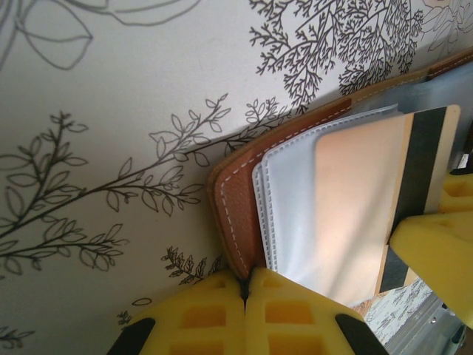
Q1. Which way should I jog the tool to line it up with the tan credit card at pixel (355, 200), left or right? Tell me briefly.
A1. That's right.

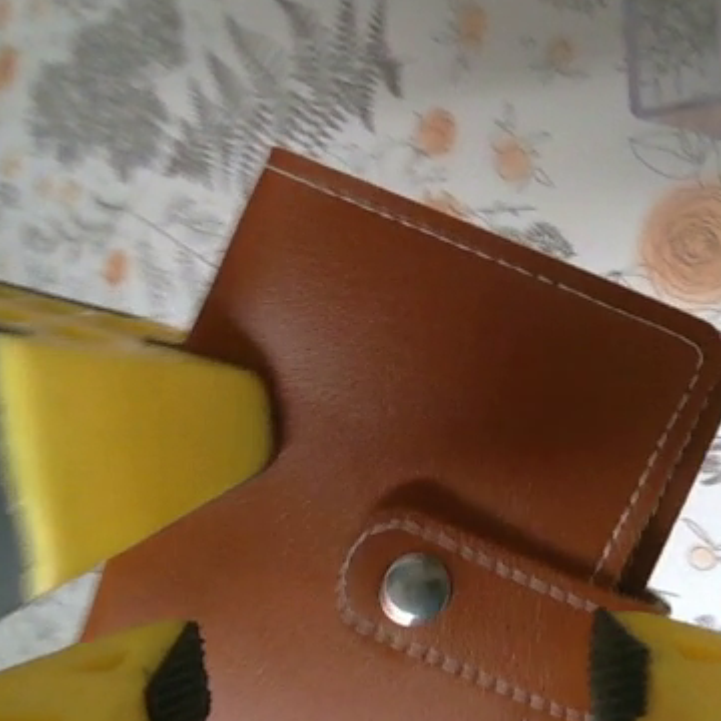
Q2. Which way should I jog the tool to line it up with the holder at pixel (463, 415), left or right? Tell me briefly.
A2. That's right.

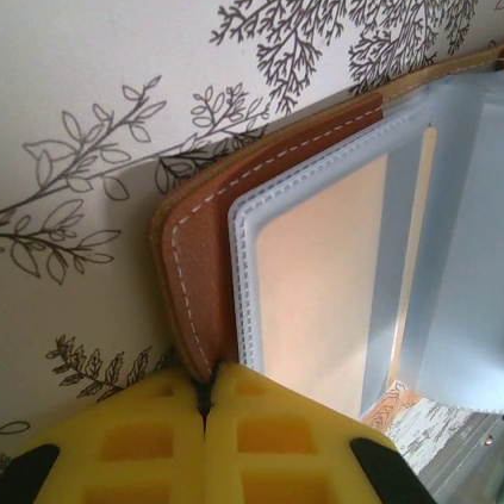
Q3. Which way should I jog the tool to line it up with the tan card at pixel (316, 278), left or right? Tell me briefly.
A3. That's right.

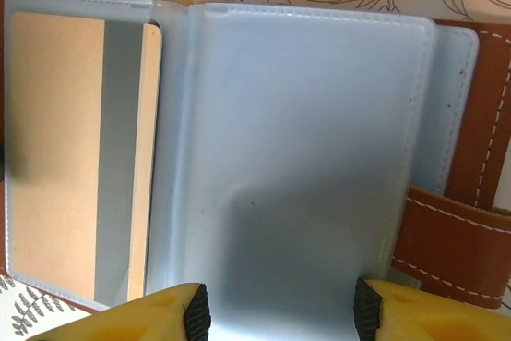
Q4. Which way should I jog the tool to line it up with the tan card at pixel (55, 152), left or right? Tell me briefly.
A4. That's left.

